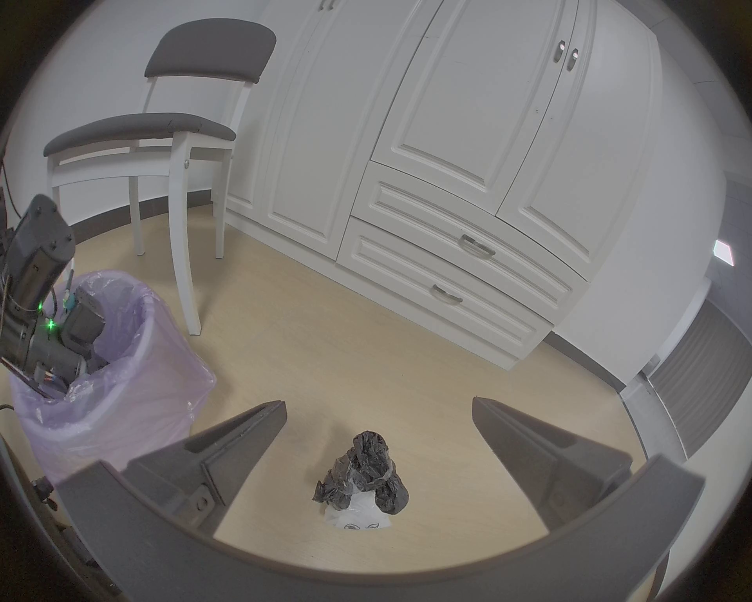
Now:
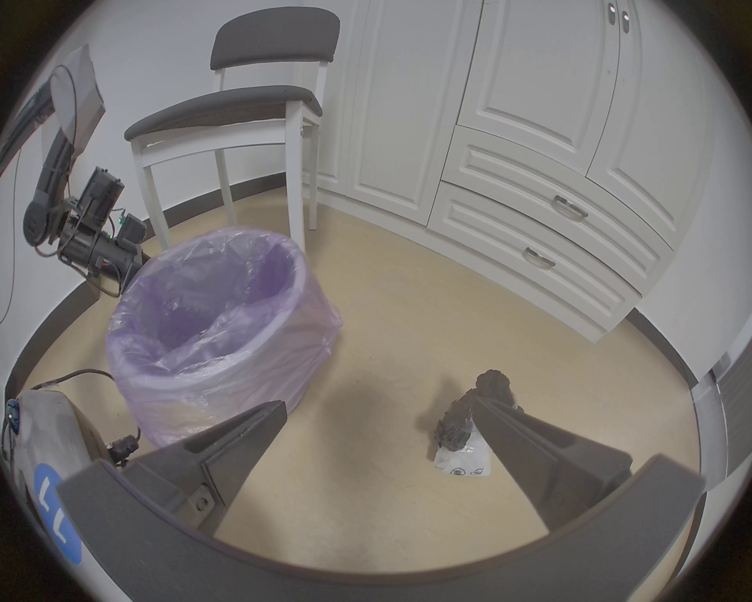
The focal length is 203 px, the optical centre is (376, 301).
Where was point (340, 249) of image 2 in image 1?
[243, 282]
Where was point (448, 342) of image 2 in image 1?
[345, 387]
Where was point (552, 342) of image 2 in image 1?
[461, 376]
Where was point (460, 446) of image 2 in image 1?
[344, 506]
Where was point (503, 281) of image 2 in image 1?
[412, 316]
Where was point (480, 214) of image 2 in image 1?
[387, 251]
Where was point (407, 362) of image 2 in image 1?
[298, 412]
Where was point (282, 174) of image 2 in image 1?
[203, 192]
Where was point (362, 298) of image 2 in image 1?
[257, 340]
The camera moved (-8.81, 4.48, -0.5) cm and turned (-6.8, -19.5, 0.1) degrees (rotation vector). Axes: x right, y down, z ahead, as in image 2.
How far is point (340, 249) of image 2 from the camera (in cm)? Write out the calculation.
Same point in image 1: (243, 282)
Lens distortion: too large to triangulate
Depth by eye ≈ 68.5 cm
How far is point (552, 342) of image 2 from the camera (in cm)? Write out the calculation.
Same point in image 1: (461, 376)
Lens distortion: too large to triangulate
Depth by eye ≈ 50.8 cm
